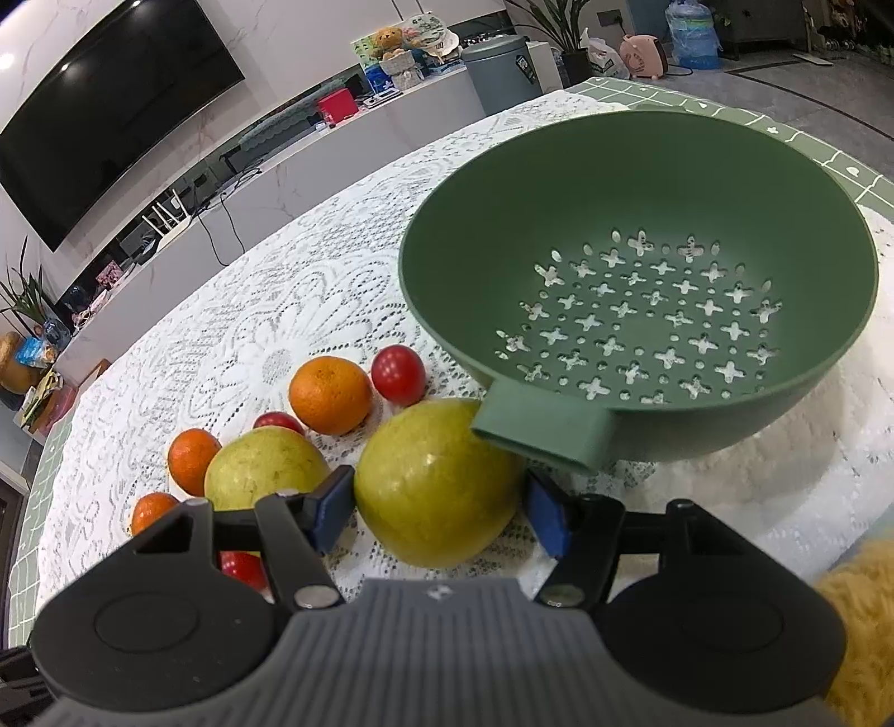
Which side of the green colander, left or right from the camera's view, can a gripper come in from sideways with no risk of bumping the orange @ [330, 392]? Right.
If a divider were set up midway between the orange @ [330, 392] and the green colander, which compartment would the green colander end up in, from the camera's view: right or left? Right.
